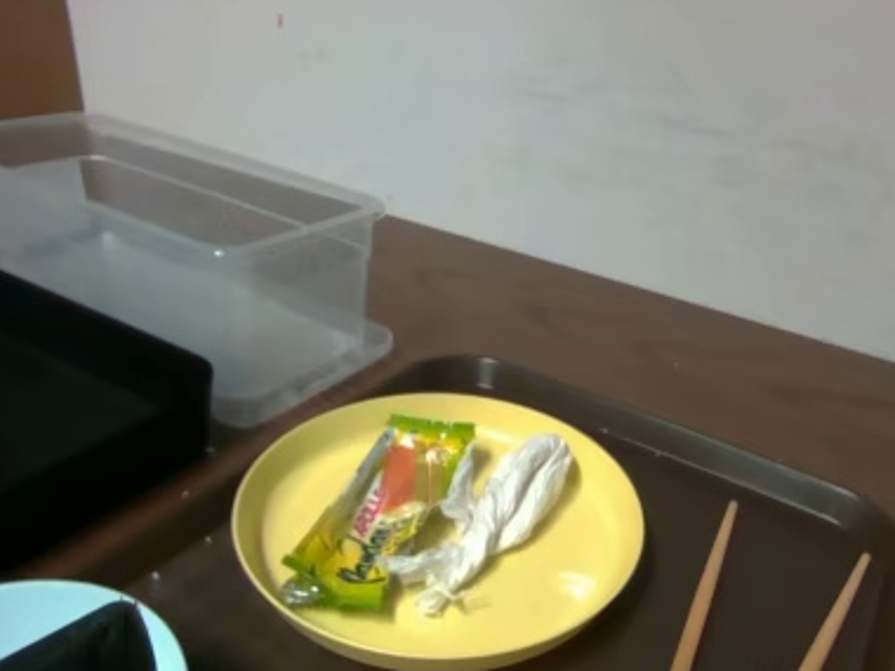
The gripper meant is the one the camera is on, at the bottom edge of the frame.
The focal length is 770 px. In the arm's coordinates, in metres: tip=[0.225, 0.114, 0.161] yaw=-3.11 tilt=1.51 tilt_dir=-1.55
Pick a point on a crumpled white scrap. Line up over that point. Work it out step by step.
Crumpled white scrap: at (500, 507)
Going straight down, the gripper lands: below the image
Gap right in the image ≈ 0.001 m
Gap up in the image ≈ 0.219 m
Image right, in the arm's axes = (cos(yaw), sin(yaw)) = (cos(-3.11), sin(-3.11)) = (-1.000, -0.032)
Image up, in the arm's axes = (-sin(yaw), cos(yaw)) = (0.032, -1.000)
Move = gap right × image right + gap up × image up = 0.001 × (-1.000, -0.032) + 0.219 × (0.032, -1.000) = (0.006, -0.219) m
Goal = tip + move = (0.225, 0.114) + (0.006, -0.219) = (0.231, -0.105) m
Distance to move = √(0.006² + (-0.219)²) = 0.219 m
Lined up before moving (within 0.02 m)? 0.219 ≥ 0.02, so no
